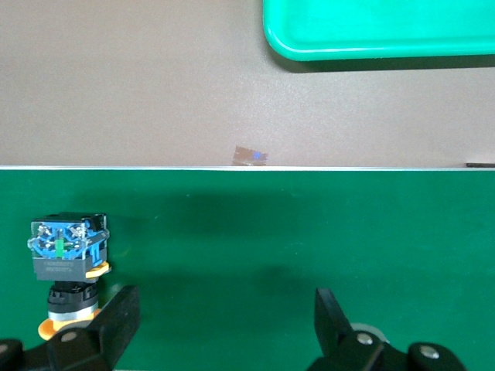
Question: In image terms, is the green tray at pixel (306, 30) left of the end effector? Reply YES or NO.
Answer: NO.

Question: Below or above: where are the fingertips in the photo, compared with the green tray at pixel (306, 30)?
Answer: Below.

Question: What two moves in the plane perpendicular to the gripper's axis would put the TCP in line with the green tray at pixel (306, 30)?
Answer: Right by 0.060 m, then up by 0.181 m.

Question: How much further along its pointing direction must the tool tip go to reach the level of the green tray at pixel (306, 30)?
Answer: Approximately 0.109 m.

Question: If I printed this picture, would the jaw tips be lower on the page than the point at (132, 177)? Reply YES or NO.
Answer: YES.

